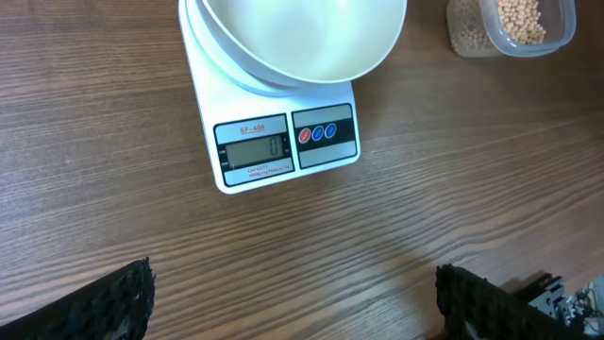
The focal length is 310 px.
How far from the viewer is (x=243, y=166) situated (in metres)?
0.272

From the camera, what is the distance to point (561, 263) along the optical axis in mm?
495

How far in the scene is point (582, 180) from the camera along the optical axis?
1.728 feet

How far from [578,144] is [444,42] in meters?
0.338

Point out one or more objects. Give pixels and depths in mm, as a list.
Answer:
- scale [282, 142]: 286 mm
- container [514, 23]: 391 mm

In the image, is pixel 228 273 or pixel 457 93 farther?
pixel 457 93

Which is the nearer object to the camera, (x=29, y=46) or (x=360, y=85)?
(x=29, y=46)

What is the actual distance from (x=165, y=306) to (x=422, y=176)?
311 mm

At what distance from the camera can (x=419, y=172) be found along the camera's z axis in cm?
37.7

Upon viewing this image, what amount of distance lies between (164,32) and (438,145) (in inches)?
13.06

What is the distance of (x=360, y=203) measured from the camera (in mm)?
342

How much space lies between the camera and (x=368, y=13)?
0.265 meters

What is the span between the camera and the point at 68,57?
0.775ft

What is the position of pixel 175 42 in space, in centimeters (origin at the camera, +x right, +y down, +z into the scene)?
(-11.2, -11.3, 26.8)

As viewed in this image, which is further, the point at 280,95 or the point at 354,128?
the point at 354,128

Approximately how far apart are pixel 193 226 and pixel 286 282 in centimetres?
10.7

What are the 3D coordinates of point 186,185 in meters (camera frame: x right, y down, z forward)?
(-0.102, 0.013, 0.269)

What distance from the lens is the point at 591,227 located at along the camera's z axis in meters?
0.533
